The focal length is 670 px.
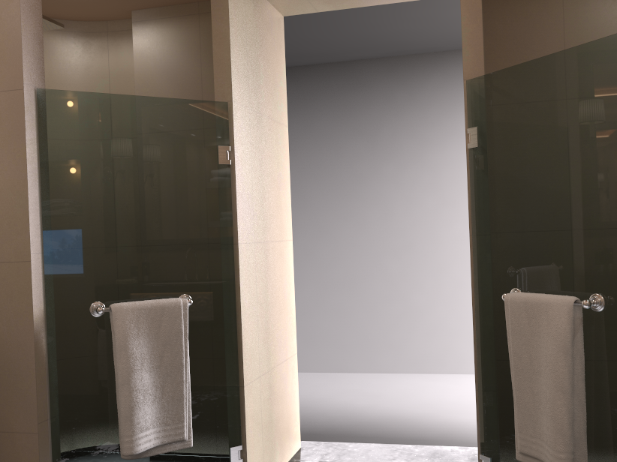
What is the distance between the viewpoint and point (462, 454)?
347 cm

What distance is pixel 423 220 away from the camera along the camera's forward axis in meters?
5.46

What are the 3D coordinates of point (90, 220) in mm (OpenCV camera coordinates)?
(-1922, -89, 5970)

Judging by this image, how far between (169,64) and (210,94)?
0.31m

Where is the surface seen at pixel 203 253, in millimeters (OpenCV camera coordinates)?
(-979, 214, 6244)

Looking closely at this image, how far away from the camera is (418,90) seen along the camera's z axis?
547 cm

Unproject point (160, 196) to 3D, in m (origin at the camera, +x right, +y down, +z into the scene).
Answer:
(-1.36, -0.32, 6.21)

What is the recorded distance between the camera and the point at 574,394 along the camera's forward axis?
2.19 m

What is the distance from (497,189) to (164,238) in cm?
303

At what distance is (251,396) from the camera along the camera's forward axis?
303cm

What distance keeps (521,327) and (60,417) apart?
433 cm

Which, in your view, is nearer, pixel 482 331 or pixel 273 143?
pixel 273 143

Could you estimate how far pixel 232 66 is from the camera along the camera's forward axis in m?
2.98

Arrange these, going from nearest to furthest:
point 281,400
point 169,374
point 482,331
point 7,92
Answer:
point 7,92, point 169,374, point 281,400, point 482,331

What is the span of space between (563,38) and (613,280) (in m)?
2.48

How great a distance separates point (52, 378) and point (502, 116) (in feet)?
13.9

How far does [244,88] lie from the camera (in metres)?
3.11

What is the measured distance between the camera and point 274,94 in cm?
353

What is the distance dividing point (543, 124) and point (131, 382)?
4270 millimetres

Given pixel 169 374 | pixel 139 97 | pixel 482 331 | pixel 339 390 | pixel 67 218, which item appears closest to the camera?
pixel 169 374

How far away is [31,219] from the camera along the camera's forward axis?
99.6 inches

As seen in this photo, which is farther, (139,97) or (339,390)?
(139,97)

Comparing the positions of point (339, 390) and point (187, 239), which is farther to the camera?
point (187, 239)
